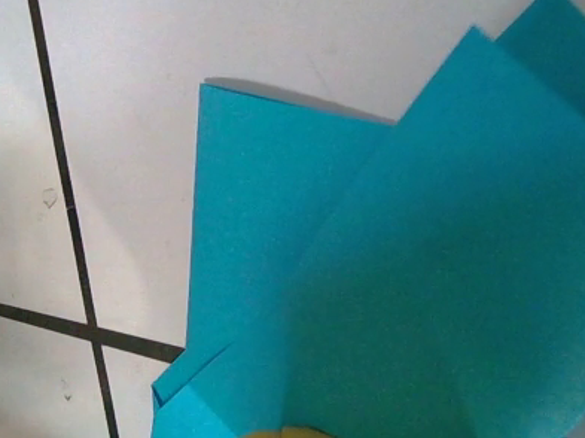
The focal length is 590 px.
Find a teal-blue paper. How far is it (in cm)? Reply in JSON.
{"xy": [505, 256], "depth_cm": 6.0}
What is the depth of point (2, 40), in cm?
12.5
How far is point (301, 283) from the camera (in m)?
0.079
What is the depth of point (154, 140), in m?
0.099
